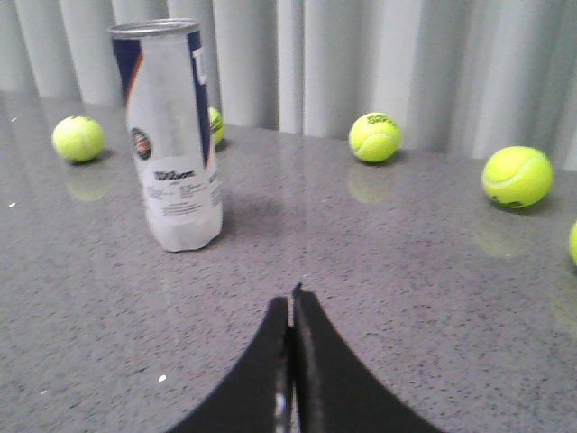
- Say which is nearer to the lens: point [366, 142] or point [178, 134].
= point [178, 134]
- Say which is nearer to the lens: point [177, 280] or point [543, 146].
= point [177, 280]
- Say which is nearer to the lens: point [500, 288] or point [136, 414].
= point [136, 414]
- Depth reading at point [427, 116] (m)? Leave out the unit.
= 0.659
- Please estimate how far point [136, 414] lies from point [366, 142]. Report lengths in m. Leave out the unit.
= 0.439
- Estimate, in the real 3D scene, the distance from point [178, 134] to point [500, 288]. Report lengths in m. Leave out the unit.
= 0.307
